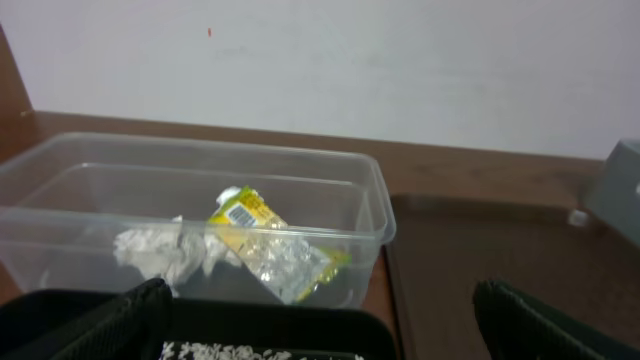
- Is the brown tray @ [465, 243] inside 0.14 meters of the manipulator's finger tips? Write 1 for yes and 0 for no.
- 0
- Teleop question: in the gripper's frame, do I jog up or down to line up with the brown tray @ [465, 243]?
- down
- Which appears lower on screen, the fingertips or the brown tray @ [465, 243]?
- the fingertips
